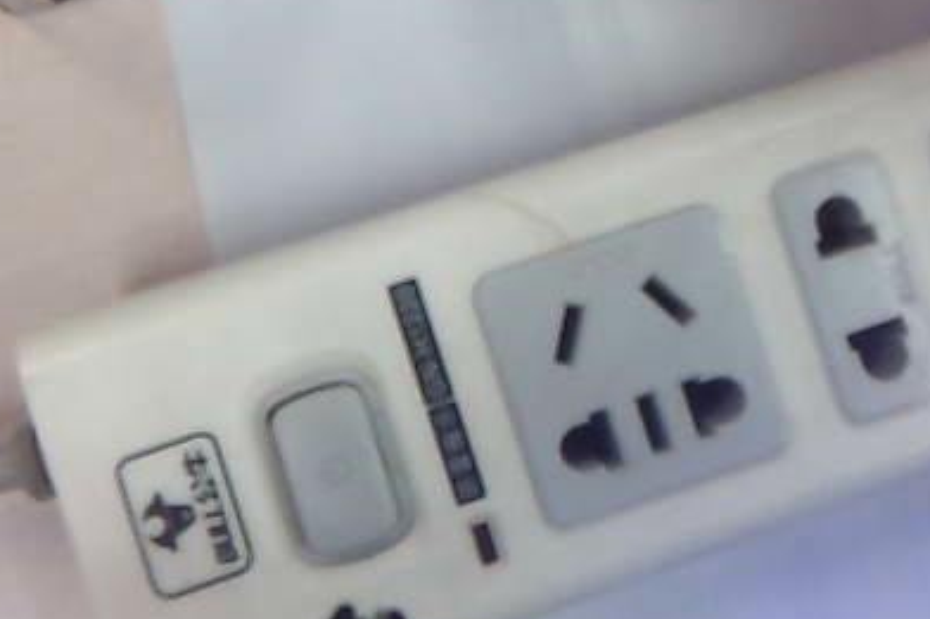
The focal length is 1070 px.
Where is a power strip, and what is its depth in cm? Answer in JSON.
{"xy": [461, 409], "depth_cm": 13.7}
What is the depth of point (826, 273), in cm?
14.2
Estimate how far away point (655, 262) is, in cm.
14.0
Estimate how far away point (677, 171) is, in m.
0.141
